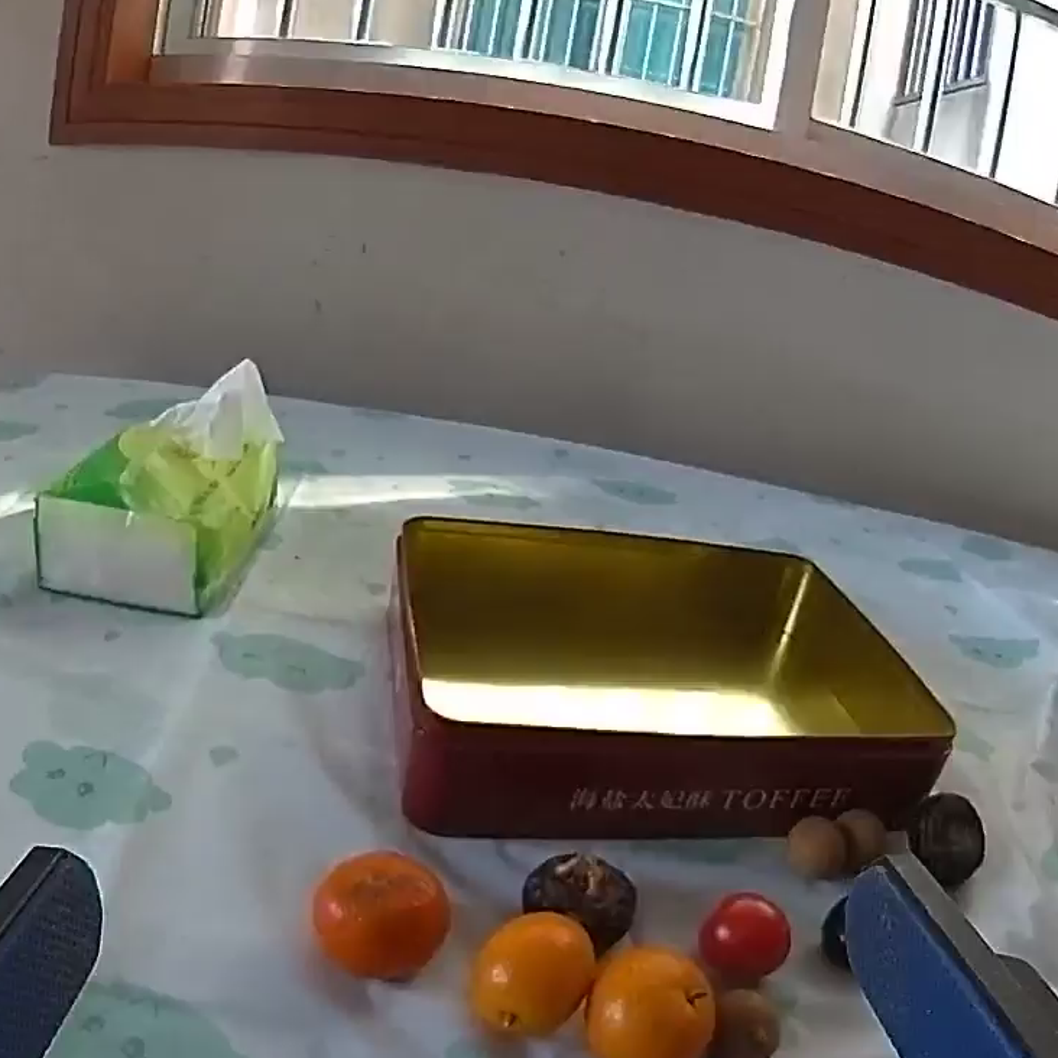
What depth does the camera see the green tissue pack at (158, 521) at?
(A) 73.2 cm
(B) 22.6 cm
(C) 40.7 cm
C
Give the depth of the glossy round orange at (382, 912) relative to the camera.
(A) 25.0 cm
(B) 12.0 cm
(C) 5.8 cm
A
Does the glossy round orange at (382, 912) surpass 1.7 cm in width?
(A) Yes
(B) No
A
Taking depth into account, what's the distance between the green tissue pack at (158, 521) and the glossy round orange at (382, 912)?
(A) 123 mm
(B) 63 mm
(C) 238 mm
C
